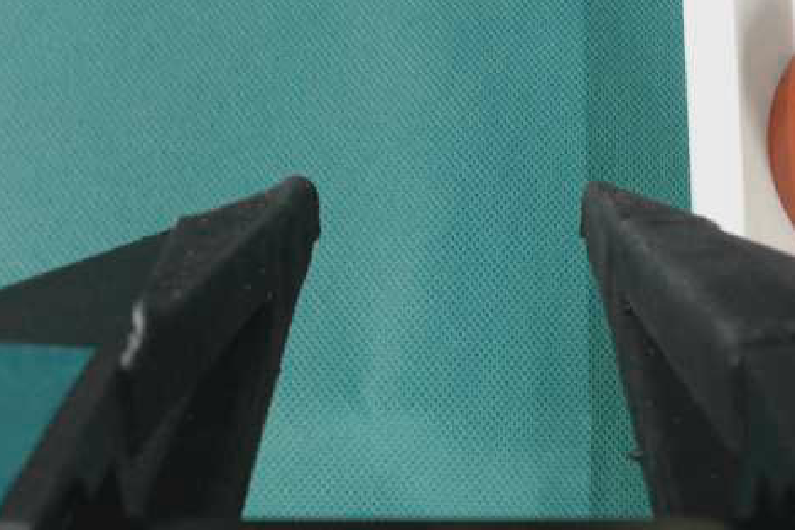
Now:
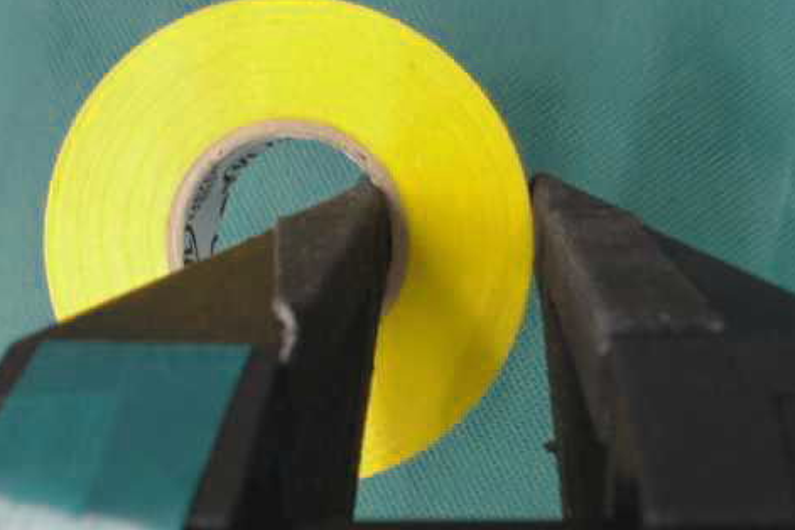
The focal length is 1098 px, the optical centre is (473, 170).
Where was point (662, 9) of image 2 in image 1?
out of view
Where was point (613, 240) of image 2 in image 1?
on the gripper
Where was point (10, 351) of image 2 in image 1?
on the gripper
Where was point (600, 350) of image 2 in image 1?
on the gripper
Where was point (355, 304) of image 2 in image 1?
on the gripper
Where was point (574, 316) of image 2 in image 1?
on the gripper
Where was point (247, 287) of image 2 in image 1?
on the gripper
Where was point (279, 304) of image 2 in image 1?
on the gripper
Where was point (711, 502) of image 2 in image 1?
on the gripper
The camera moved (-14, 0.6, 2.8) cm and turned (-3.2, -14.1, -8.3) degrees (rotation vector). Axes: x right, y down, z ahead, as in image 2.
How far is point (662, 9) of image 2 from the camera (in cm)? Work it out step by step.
In image 1: out of view, so can't triangulate
Depth by eye: about 22.7 cm
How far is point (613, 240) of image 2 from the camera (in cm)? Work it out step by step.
In image 1: it moves with the camera, so can't triangulate
Depth by eye: about 11.9 cm
